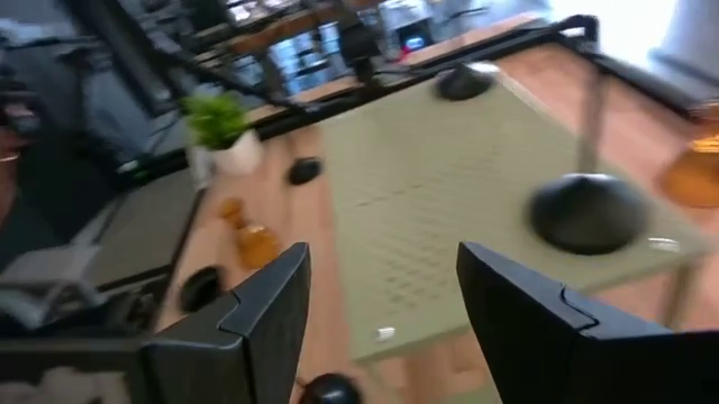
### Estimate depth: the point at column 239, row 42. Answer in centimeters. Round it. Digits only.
171

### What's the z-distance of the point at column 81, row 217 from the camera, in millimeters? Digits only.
825

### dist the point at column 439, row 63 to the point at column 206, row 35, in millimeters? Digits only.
1481

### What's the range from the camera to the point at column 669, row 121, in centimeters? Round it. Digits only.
46

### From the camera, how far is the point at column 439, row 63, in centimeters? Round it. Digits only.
78

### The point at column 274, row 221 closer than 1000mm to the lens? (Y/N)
Y.

